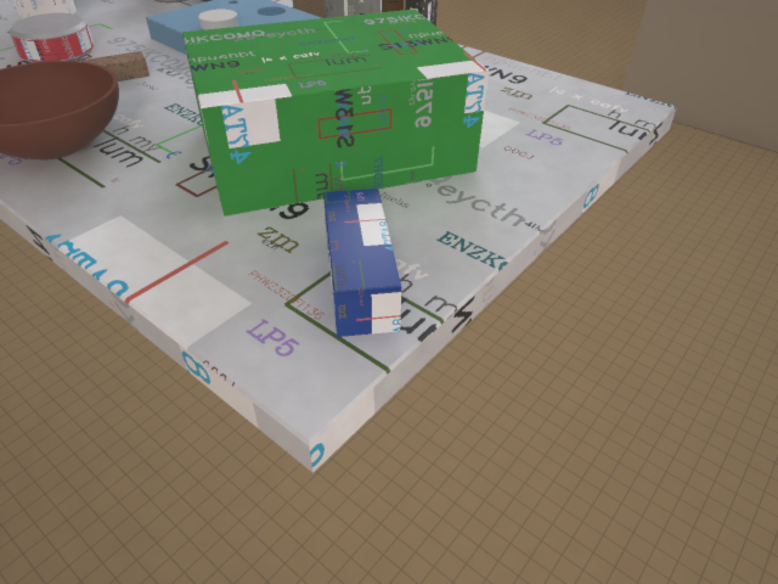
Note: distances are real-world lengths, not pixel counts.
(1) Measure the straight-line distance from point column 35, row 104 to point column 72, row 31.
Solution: 17.6 cm
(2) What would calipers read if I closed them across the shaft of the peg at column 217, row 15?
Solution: 4.6 cm
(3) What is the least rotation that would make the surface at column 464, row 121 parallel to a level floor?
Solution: 90°
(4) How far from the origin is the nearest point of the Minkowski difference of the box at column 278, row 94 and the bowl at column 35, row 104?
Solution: 6.5 cm
